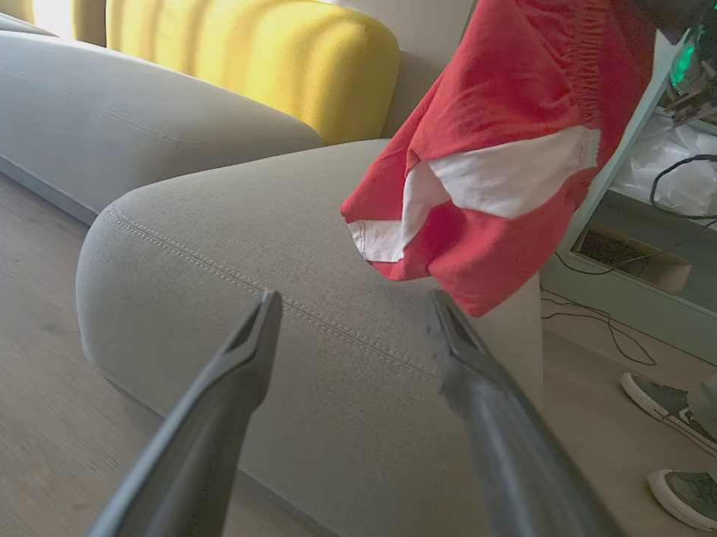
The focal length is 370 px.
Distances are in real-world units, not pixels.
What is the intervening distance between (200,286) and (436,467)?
275 mm

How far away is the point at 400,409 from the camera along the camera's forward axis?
314 mm

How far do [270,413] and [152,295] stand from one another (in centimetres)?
17.4

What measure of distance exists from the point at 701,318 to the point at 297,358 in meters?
1.367

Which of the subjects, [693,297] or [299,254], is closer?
[299,254]

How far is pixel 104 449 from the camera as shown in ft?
1.591

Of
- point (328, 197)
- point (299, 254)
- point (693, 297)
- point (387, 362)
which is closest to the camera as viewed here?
point (387, 362)

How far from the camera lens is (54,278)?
0.720 metres

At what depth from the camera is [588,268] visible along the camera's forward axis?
47.05 inches

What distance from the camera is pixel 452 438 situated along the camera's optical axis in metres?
0.305

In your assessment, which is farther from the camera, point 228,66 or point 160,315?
point 228,66

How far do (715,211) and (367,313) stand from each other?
119.8 centimetres

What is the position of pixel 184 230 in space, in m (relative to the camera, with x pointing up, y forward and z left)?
(0.041, 0.391, 0.186)

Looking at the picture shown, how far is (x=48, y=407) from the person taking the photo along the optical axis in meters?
0.510

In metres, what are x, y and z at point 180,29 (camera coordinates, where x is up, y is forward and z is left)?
(0.795, 1.170, 0.592)

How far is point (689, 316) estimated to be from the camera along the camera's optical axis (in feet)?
3.643

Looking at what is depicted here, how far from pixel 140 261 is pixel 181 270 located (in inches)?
2.09

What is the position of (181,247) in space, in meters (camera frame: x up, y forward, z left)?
(0.022, 0.380, 0.185)

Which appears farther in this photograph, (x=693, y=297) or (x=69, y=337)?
(x=693, y=297)

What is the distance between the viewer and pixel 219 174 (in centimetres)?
50.7

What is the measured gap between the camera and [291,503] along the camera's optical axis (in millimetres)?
397

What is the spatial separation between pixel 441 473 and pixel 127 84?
94.6cm

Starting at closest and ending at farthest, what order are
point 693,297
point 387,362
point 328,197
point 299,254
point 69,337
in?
point 387,362 < point 299,254 < point 328,197 < point 69,337 < point 693,297
